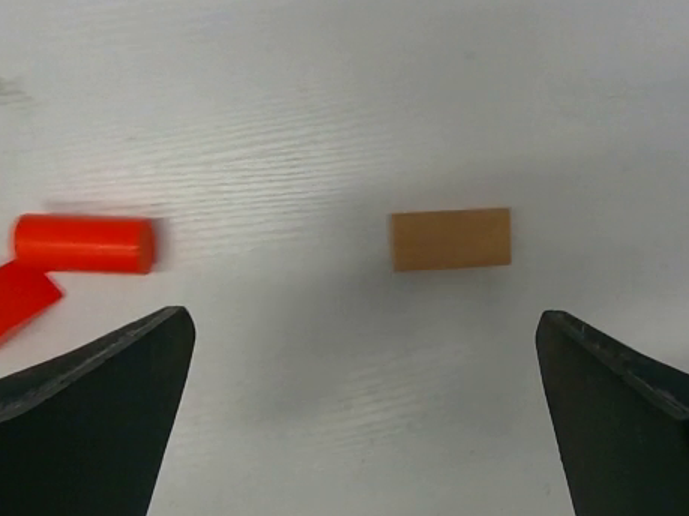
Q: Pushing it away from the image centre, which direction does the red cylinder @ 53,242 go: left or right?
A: left
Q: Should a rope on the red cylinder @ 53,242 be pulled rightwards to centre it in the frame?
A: yes
